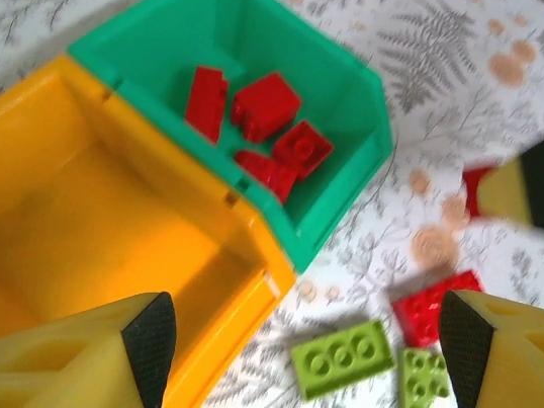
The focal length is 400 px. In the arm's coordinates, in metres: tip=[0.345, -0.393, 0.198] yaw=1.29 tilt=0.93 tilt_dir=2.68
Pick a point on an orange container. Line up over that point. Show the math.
Orange container: pixel (95, 215)
Going straight down, the gripper lands at: (246, 337)
Error right in the picture ≈ -0.099 m
Error up in the picture ≈ 0.073 m
Picture right, in the arm's axes = (cos(yaw), sin(yaw)) = (cos(1.29), sin(1.29)) = (0.277, 0.961)
Picture up, in the arm's axes = (-sin(yaw), cos(yaw)) = (-0.961, 0.277)
Move = error right × picture right + error up × picture up = -0.099 × (0.277, 0.961) + 0.073 × (-0.961, 0.277) = (-0.098, -0.075) m
New position = tip + move = (0.345, -0.393) + (-0.098, -0.075) = (0.247, -0.468) m
Distance to move = √((-0.098)² + (-0.075)²) = 0.123 m
Lined up to begin with (within 0.02 m)? 0.123 ≥ 0.02, so no
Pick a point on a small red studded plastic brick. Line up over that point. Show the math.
Small red studded plastic brick: pixel (301, 149)
Going straight down, the gripper lands at: (246, 337)
Error right in the picture ≈ 0.035 m
Error up in the picture ≈ 0.125 m
Picture right, in the arm's axes = (cos(yaw), sin(yaw)) = (cos(1.29), sin(1.29)) = (0.277, 0.961)
Picture up, in the arm's axes = (-sin(yaw), cos(yaw)) = (-0.961, 0.277)
Move = error right × picture right + error up × picture up = 0.035 × (0.277, 0.961) + 0.125 × (-0.961, 0.277) = (-0.110, 0.068) m
New position = tip + move = (0.345, -0.393) + (-0.110, 0.068) = (0.235, -0.325) m
Distance to move = √((-0.110)² + 0.068²) = 0.129 m
Lined up to begin with (within 0.02 m)? 0.129 ≥ 0.02, so no
